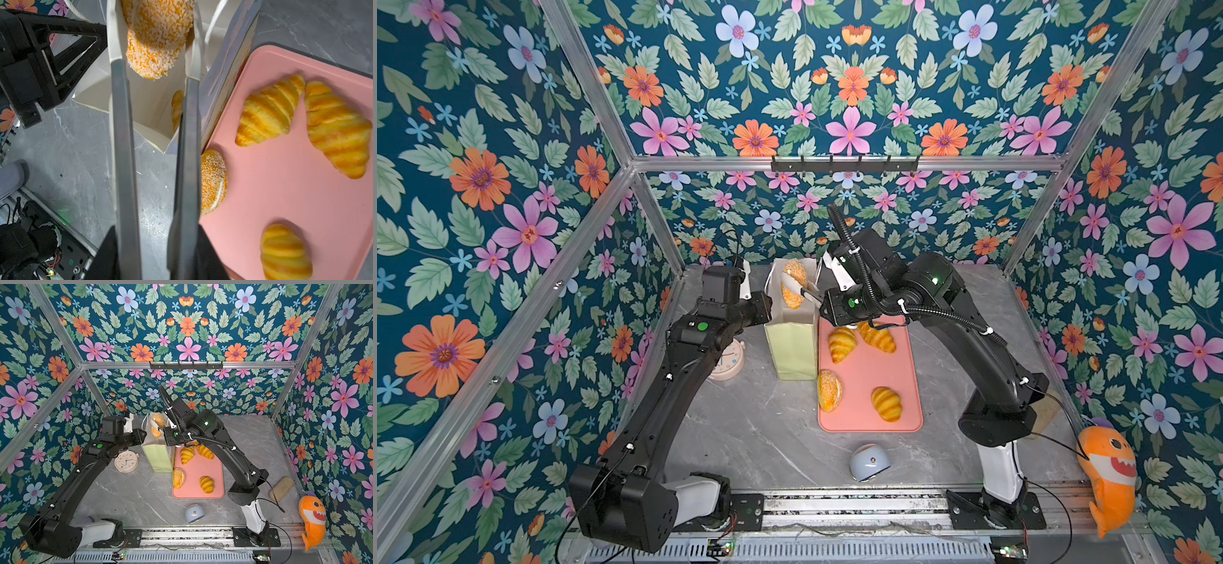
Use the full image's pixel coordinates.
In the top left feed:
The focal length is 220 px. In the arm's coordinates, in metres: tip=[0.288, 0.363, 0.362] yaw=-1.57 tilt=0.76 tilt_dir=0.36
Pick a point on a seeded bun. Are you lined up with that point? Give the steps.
Seeded bun: pixel (159, 6)
Going straight down, the gripper lands at: (152, 235)
Error right in the picture: about 0.005 m
Error up in the picture: about 0.102 m
Picture right, in the arm's axes = (cos(yaw), sin(yaw)) = (cos(-1.57), sin(-1.57)) = (0.001, -1.000)
Picture up, in the arm's axes = (-sin(yaw), cos(yaw)) = (1.000, 0.001)
Move = error right * picture right + error up * picture up = 0.005 * (0.001, -1.000) + 0.102 * (1.000, 0.001) = (0.102, -0.005) m
Target = tip + move = (0.288, 0.363) + (0.102, -0.005) = (0.390, 0.358) m
Distance to move = sqrt(0.102^2 + (-0.005)^2) = 0.102 m
Lined up (within 0.02 m)? 0.102 >= 0.02, so no
